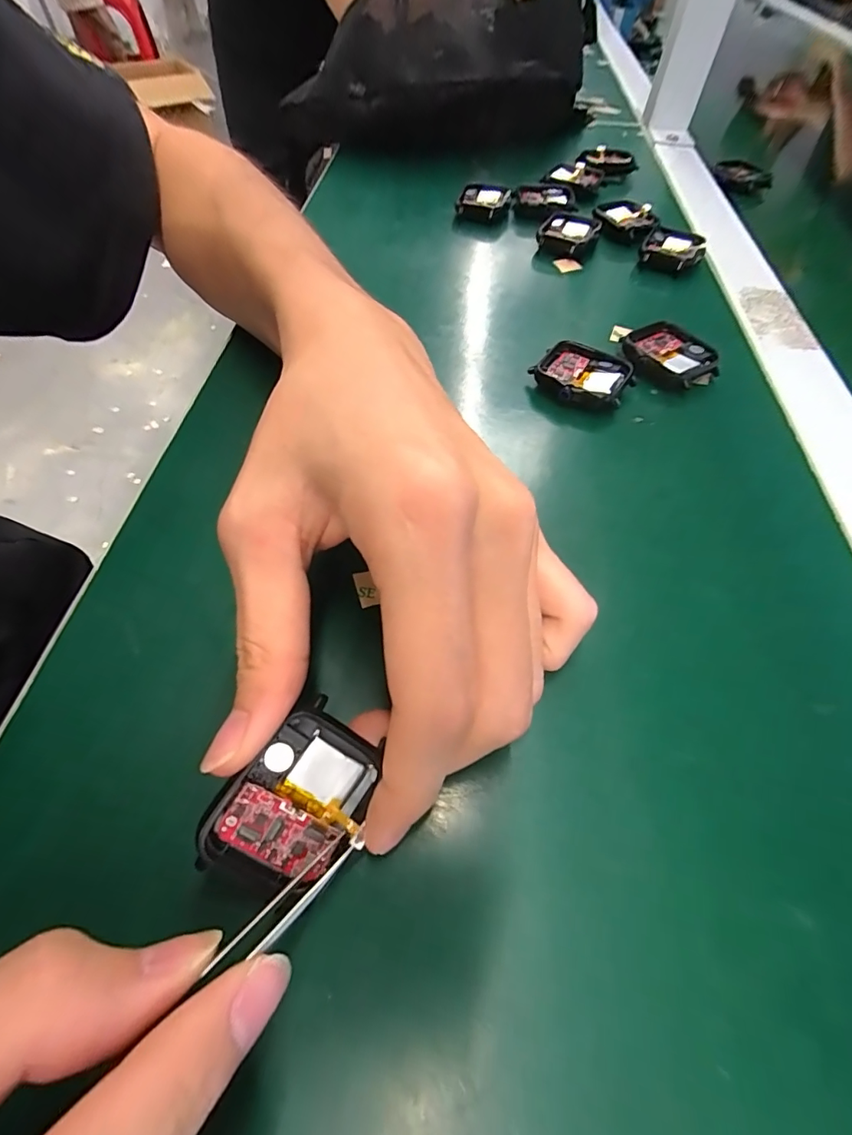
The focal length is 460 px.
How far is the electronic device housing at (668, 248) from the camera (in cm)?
31.0
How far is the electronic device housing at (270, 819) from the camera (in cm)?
11.8
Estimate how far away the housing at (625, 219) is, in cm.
33.2
